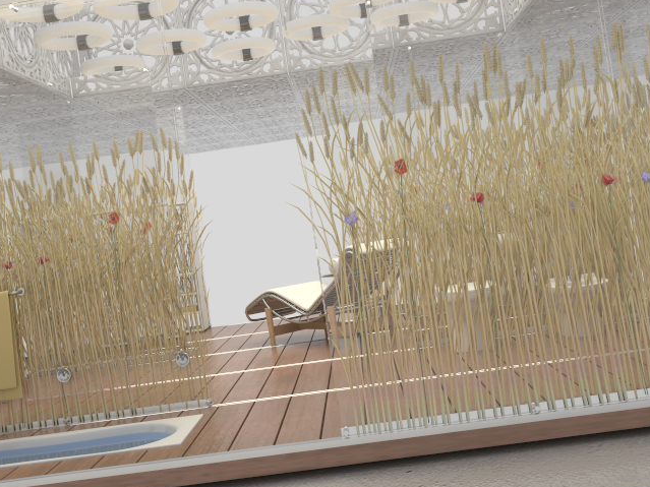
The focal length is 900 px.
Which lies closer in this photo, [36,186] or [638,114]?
[638,114]

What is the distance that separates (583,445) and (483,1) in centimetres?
208

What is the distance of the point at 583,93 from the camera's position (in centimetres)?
412

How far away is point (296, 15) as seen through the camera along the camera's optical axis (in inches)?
163

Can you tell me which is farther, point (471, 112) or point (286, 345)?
point (286, 345)

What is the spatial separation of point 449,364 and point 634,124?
1.38 metres

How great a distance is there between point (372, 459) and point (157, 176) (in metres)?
2.24

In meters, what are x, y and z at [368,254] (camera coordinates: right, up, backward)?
(0.20, -0.05, -4.17)

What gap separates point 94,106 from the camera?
5.45 meters

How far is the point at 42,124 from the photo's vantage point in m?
5.46

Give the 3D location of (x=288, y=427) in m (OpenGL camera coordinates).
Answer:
(-0.19, -0.93, -4.61)

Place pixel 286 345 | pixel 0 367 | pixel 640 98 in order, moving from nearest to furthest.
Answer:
pixel 640 98
pixel 0 367
pixel 286 345

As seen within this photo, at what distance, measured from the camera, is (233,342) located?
8.76 m

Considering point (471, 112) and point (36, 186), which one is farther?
point (36, 186)

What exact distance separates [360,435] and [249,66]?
7022 mm

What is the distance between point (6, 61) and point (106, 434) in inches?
91.8

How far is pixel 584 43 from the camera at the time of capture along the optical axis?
411cm

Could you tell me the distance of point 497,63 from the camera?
413cm

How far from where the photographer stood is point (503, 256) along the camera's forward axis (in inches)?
163

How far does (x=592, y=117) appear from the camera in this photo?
4.12 metres

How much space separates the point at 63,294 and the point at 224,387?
1.30 m

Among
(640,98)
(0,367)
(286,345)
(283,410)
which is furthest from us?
(286,345)

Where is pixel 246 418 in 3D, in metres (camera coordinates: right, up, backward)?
(-0.44, -0.97, -5.07)
